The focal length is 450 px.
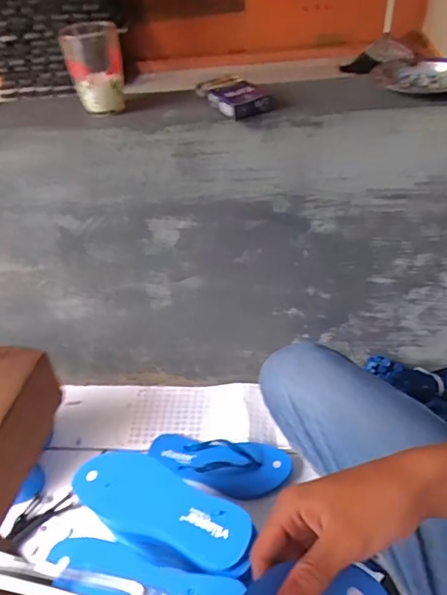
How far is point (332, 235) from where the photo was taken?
0.625m

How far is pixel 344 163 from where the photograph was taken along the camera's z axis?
0.555m

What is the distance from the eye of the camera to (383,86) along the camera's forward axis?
50.9 cm

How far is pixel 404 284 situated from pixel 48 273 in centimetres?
55.2

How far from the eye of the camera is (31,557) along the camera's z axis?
706mm

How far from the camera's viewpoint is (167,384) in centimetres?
89.0

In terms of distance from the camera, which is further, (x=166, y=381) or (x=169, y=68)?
(x=169, y=68)

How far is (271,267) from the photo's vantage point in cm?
67.6

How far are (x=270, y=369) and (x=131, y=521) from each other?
258mm

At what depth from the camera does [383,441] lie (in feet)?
1.569

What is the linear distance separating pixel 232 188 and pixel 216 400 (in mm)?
420

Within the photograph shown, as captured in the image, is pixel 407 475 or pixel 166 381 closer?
pixel 407 475

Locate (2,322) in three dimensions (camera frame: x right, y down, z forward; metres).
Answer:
(-0.395, 0.045, 0.808)

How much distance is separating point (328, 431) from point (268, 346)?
0.300 m

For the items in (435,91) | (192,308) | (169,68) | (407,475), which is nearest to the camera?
(407,475)

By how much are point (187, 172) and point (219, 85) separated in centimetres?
11.1

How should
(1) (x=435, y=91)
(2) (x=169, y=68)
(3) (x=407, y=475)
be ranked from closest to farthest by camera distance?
(3) (x=407, y=475), (1) (x=435, y=91), (2) (x=169, y=68)

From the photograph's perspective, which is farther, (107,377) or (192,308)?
(107,377)

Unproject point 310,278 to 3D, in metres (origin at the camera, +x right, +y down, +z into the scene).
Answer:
(0.132, -0.029, 0.684)

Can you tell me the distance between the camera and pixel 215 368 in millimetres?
844

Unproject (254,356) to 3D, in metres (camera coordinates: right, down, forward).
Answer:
(0.056, 0.105, 0.812)

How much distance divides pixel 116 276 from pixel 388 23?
1.507m

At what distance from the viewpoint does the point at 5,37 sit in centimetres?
181.9
